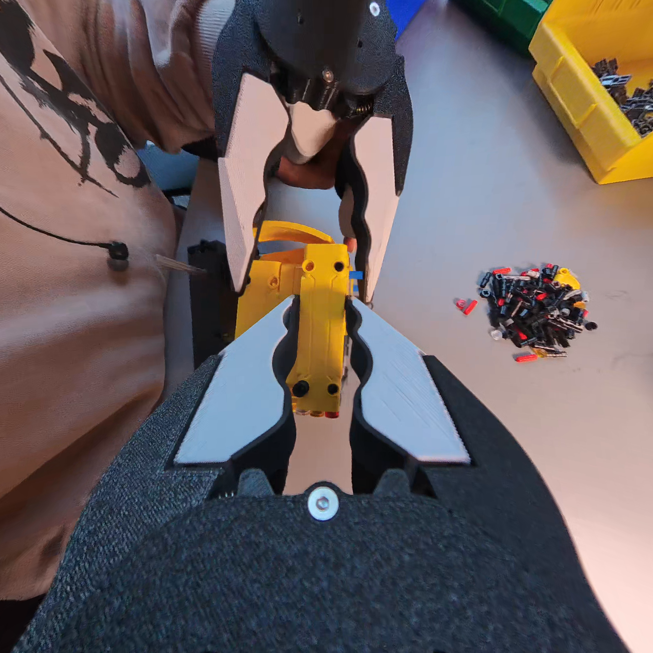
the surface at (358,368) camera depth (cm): 10.7
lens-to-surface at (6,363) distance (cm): 14.3
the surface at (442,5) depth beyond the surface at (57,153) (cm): 23.5
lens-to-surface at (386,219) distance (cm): 15.8
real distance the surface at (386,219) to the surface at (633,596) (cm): 29.4
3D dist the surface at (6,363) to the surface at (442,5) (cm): 66.6
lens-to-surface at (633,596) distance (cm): 18.1
